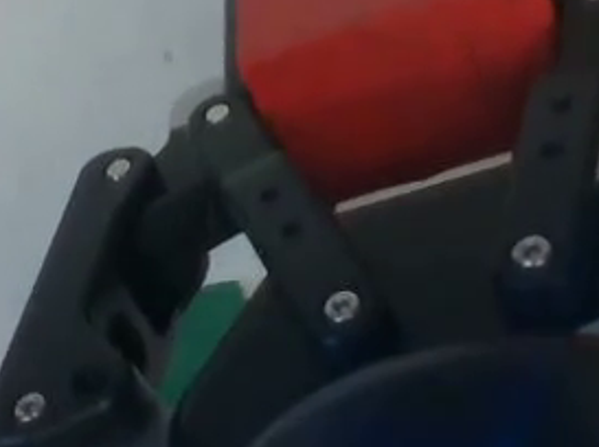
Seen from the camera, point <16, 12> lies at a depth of 43 centimeters.
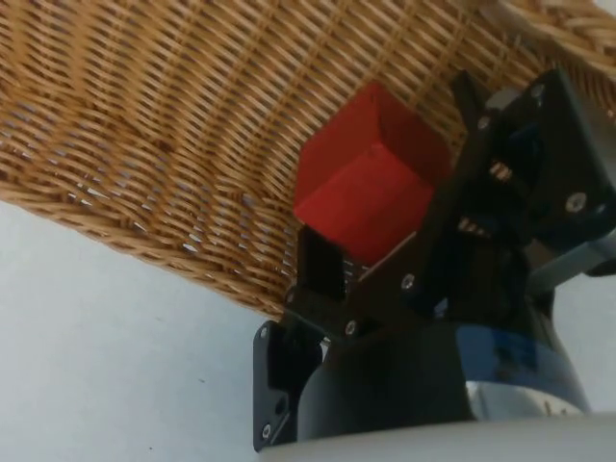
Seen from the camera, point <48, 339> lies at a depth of 42 centimeters.
